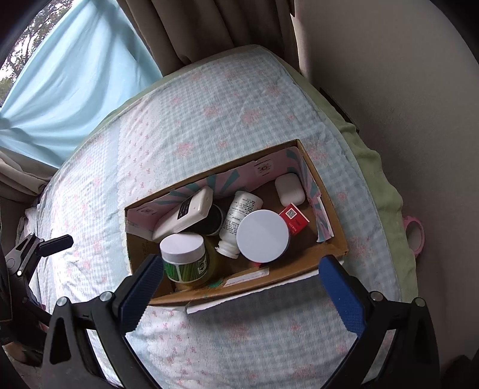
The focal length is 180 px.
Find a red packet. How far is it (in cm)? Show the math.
Pixel: (294, 221)
Opposite edges: (283, 209), (302, 229)
Span in pixels = sqrt((302 - 283)**2 + (229 - 209)**2) = 28 px
True span ~ 4.2 cm
Depth = focal length * true span / span in pixels = 180 * 4.2 / 28 = 27.0 cm
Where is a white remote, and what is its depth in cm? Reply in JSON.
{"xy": [184, 217], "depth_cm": 27.3}
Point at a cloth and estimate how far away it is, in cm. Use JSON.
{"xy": [191, 119], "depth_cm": 42.9}
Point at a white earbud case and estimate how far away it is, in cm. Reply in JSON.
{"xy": [289, 189], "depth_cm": 30.4}
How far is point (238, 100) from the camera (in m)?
0.413
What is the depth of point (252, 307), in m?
0.281
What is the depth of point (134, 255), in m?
0.274
